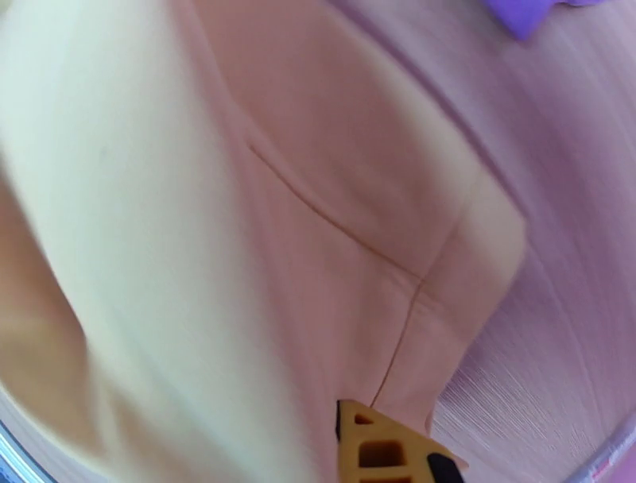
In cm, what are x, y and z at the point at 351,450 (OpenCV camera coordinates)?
(0.5, 4.4, 6.5)

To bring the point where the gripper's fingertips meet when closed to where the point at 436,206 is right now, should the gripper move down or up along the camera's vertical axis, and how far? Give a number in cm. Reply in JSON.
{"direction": "up", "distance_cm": 6.6}

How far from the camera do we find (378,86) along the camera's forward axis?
0.119 m

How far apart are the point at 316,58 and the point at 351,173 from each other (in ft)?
0.162

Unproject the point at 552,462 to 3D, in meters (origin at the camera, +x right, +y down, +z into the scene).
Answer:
(0.179, 0.170, 0.173)

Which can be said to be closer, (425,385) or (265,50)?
(265,50)

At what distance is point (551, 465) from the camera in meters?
0.173

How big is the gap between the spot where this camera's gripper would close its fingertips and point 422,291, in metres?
0.063

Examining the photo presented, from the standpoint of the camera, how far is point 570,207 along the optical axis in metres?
0.135

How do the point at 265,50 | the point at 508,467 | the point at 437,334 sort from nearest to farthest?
1. the point at 265,50
2. the point at 437,334
3. the point at 508,467

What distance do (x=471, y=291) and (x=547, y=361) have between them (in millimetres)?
78

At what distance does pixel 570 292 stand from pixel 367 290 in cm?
11.8

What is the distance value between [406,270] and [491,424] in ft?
0.369

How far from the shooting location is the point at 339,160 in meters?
0.121

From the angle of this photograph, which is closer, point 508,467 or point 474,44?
point 474,44

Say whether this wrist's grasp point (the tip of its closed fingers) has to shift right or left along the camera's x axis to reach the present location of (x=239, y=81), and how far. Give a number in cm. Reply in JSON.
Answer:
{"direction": "left", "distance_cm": 3.7}

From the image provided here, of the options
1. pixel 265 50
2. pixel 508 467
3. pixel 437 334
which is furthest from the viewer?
pixel 508 467

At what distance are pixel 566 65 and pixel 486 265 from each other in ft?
0.412

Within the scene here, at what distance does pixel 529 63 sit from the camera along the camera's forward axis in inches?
4.77

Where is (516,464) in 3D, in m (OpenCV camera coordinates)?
(0.131, 0.149, 0.165)

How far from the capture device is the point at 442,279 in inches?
5.21

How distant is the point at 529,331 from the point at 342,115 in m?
0.136

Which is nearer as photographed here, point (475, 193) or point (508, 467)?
point (475, 193)

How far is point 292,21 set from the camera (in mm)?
111

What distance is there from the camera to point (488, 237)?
13.2 cm

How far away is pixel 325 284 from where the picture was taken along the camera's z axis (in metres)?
0.125

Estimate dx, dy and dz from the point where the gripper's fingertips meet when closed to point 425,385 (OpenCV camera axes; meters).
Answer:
(0.041, 0.012, 0.047)
